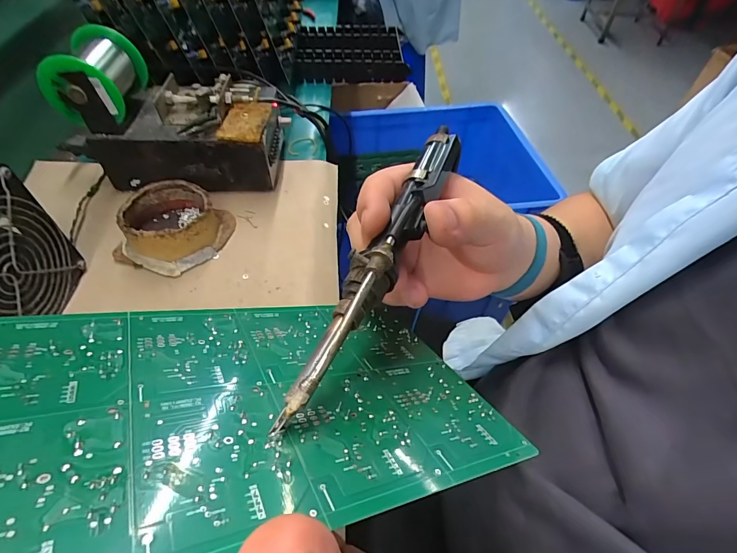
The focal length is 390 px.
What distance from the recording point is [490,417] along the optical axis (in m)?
0.184

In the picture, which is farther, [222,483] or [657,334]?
[657,334]

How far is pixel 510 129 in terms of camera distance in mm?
1106

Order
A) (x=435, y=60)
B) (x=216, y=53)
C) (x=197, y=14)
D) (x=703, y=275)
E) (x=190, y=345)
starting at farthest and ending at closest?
(x=435, y=60)
(x=216, y=53)
(x=197, y=14)
(x=703, y=275)
(x=190, y=345)

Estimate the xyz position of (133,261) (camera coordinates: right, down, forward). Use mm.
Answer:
(-228, -15, 383)

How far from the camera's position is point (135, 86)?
17.33 inches

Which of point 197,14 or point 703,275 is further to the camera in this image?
point 197,14

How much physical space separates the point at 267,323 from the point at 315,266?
0.185 meters

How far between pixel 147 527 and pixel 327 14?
902 millimetres

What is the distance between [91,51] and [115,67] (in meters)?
0.024

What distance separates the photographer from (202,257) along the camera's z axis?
387 millimetres

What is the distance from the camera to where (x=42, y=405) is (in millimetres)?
133

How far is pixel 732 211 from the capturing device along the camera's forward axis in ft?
0.659

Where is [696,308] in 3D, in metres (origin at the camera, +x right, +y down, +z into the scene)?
(0.176, 0.017, 0.212)

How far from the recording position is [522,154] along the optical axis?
1.156 meters

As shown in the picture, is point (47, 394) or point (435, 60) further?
point (435, 60)

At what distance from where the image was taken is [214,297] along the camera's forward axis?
361mm

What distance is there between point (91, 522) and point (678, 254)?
282 mm

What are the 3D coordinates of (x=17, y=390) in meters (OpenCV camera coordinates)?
(-0.122, 0.039, 0.137)

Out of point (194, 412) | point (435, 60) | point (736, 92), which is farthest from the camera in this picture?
point (435, 60)

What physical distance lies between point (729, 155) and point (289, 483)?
27.9 centimetres

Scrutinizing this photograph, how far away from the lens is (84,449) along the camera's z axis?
0.400 feet

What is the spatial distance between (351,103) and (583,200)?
1.061 metres
